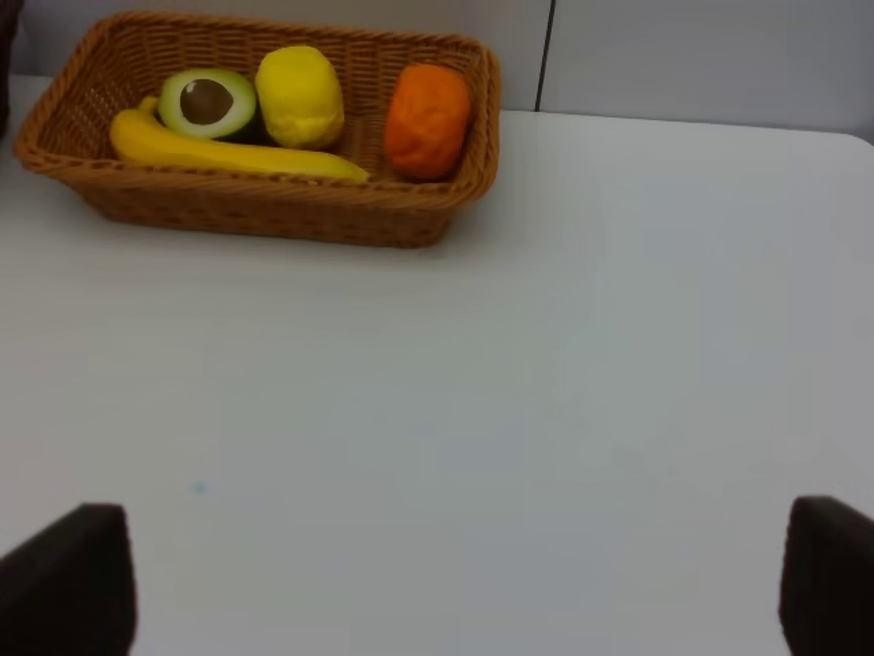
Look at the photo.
Roughly where is the halved avocado relative to the camera, in cm? Use x right, y down, z forward for the axes and give x, y, z.
Answer:
(-15.4, -15.5, 55.8)
Please provide the camera-relative position of the banana as an (x, y, z) triple in cm, using the convention x right, y down, z forward.
Answer:
(-19.3, -12.6, 54.2)
With the camera at the origin and axes x right, y down, z forward, what are the coordinates of the lemon in cm?
Answer:
(-9.4, -16.7, 55.1)
